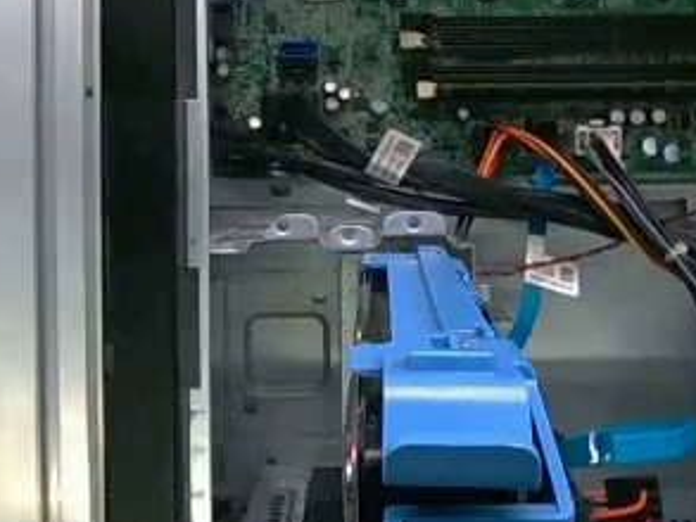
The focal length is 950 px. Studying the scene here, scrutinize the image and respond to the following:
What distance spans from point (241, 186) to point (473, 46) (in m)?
0.116

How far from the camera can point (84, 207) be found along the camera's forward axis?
1.389ft

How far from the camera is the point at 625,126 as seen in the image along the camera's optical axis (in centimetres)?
39.4

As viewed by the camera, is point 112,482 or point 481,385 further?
point 112,482

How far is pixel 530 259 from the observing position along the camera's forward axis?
1.167 feet

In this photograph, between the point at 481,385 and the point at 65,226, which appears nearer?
the point at 481,385

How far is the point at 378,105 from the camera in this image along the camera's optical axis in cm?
39.4

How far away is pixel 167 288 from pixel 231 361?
0.178 meters

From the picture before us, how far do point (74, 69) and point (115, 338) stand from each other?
0.209 m

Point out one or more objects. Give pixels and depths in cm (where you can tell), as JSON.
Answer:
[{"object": "cage floor", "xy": [288, 366], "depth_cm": 42.2}, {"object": "loose blue flat cable", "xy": [633, 447]}, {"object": "carrier", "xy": [452, 461], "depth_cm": 11.1}]

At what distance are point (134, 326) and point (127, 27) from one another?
0.077 metres

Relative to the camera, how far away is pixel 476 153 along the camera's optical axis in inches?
15.57

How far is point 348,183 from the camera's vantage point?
1.136ft

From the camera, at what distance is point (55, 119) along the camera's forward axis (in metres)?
0.420

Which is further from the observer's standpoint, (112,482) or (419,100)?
(419,100)

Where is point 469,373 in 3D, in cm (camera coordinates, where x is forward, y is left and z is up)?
(12.3, -1.6, -1.4)

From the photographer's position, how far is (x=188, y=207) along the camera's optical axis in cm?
25.1

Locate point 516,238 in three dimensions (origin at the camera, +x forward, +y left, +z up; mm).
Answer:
(412, -74, 10)
